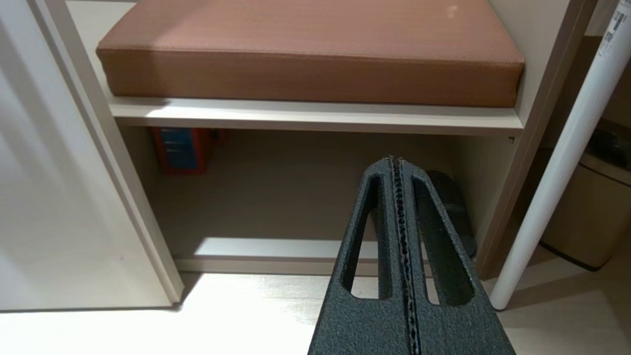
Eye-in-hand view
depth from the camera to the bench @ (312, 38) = 71.2 centimetres
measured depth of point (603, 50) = 50.5 centimetres
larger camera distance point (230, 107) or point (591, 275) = Point (591, 275)
